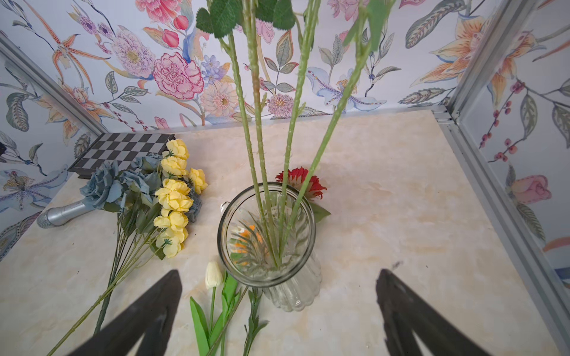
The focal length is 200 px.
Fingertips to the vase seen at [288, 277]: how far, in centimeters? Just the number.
8.1

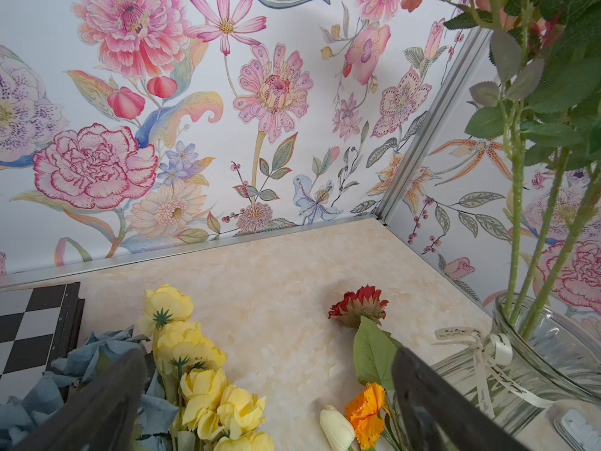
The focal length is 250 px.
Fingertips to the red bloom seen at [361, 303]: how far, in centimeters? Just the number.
35.5

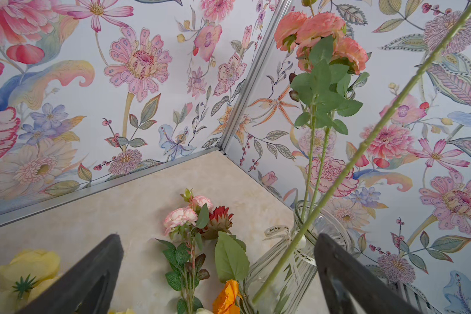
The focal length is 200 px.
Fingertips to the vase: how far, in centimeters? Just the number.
35.7

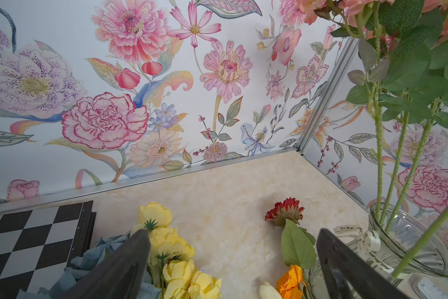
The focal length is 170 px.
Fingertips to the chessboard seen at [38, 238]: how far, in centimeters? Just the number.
38.0

